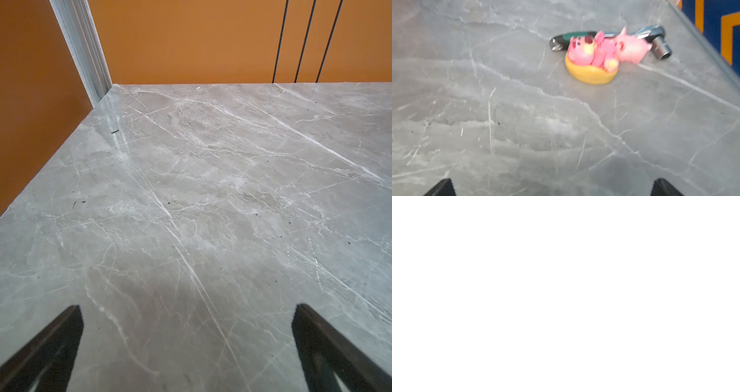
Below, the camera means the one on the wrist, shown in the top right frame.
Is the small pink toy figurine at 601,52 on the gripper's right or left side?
Right.
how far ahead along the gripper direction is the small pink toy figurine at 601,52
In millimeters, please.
About 139 mm.
